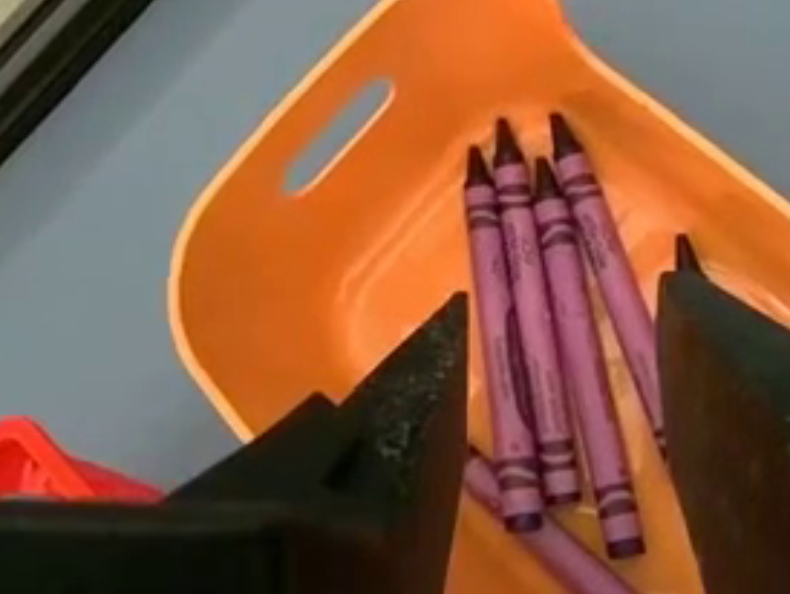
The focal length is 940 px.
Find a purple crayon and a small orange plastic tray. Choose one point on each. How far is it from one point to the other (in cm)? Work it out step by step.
Purple crayon: pixel (583, 367), depth ≈ 21.0 cm
Small orange plastic tray: pixel (321, 266), depth ≈ 22.6 cm
Difference across the image ≈ 6.5 cm
Depth difference = 22.6 - 21.0 = 1.6 cm
Straight-line distance = √(difference across the image² + depth difference²) = √(6.5² + 1.6²) = 6.7 cm
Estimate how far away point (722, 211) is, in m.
0.20
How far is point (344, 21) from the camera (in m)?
0.27
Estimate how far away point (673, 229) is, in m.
0.22
